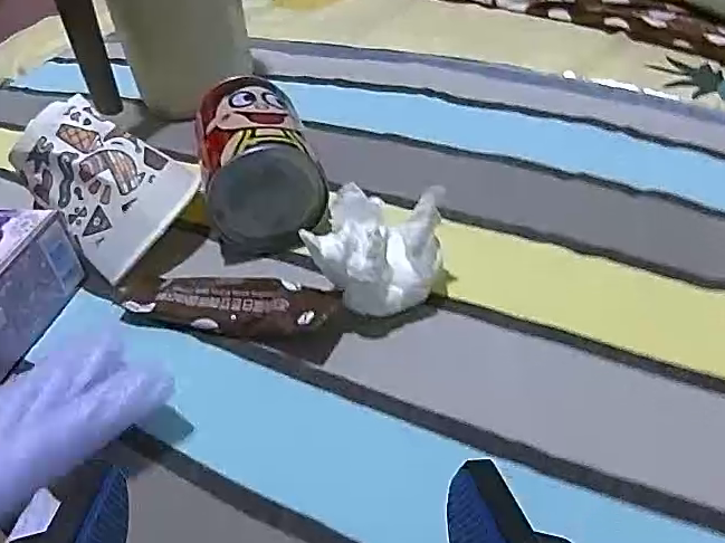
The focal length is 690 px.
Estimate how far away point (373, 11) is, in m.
0.693
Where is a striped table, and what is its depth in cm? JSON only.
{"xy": [411, 459], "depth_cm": 20.3}
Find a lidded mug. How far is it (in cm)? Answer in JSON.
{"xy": [165, 12], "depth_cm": 36.2}
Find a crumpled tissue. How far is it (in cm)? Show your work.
Pixel: (378, 247)
Endpoints: (307, 250), (441, 250)
Size in pixels = 441 - 307 = 134 px
Physical size ≈ 4.8 cm
Distance = focal length × physical size / size in pixels = 690 × 4.8 / 134 = 24.7 cm
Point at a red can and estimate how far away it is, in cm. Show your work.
Pixel: (260, 158)
Endpoints: (202, 174), (315, 154)
Size in pixels = √((315 - 202)² + (174 - 154)²) = 115 px
Physical size ≈ 4.6 cm
Distance = focal length × physical size / size in pixels = 690 × 4.6 / 115 = 27.6 cm
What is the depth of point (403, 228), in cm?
23.6
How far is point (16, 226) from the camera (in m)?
0.281
